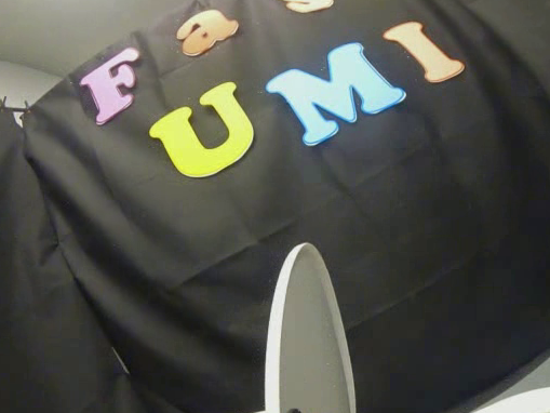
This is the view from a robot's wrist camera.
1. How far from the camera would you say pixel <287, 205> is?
Approximately 103.2 centimetres.
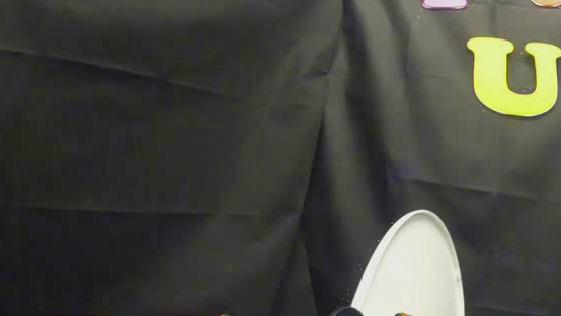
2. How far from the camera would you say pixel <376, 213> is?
Approximately 101.8 centimetres.
